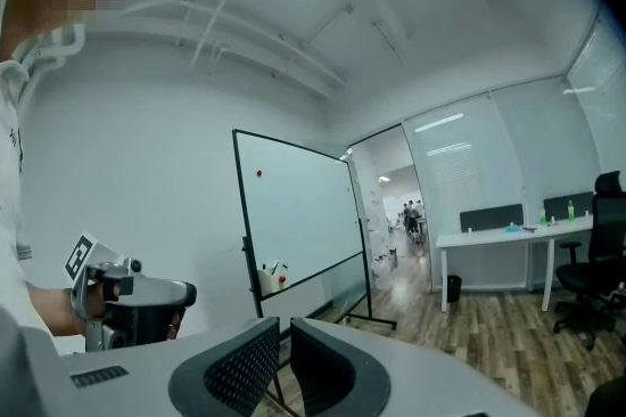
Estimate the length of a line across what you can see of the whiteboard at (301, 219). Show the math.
Physical size ≈ 87.7 cm
Edges: (290, 145), (310, 275)
Apparent size = sqrt((310 - 290)^2 + (275 - 145)^2) = 132 px
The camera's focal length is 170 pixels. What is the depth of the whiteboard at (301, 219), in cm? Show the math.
Depth = focal length * physical size / apparent size = 170 * 87.7 / 132 = 112.9 cm
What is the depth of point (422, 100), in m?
1.621
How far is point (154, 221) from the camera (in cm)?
111.0
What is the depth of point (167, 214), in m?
1.182
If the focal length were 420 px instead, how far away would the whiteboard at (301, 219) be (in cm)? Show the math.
Depth = focal length * physical size / apparent size = 420 * 87.7 / 132 = 279.0 cm
